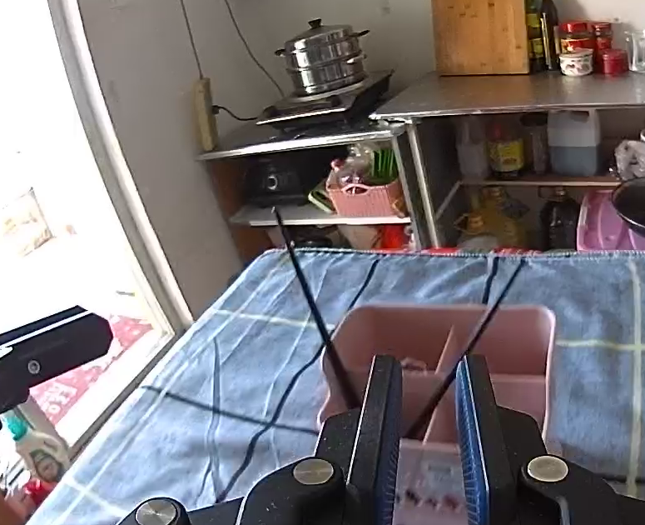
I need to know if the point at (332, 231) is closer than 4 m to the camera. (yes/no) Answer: Yes
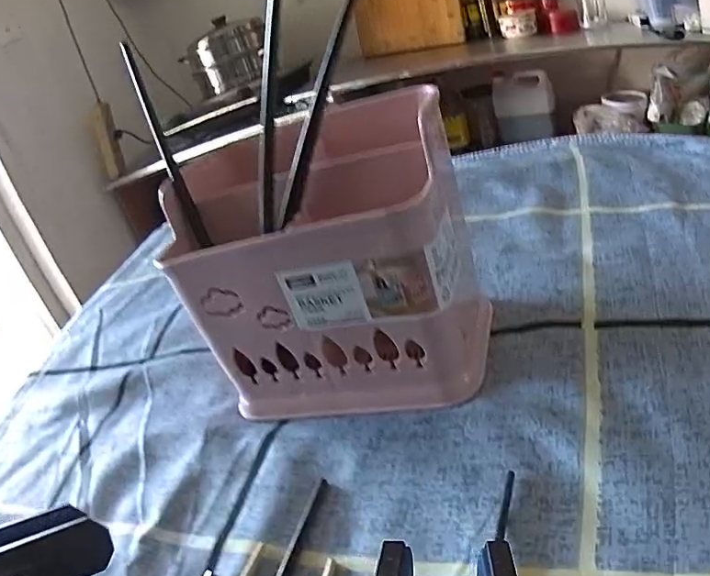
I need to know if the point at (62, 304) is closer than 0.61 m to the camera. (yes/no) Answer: No
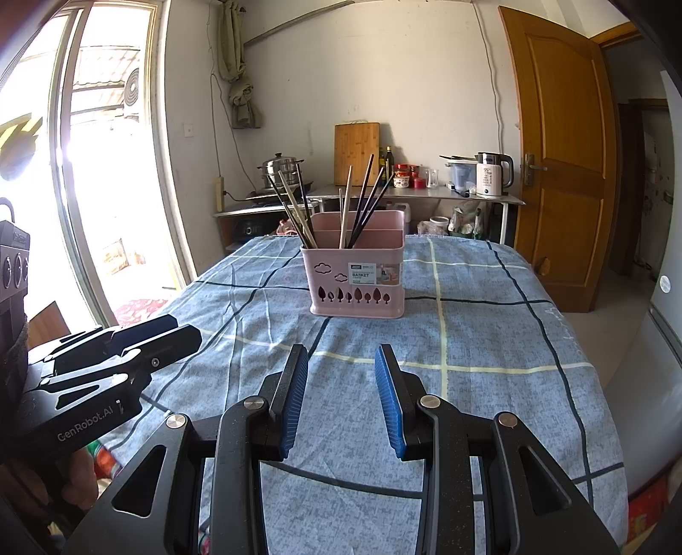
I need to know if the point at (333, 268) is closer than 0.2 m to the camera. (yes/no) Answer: No
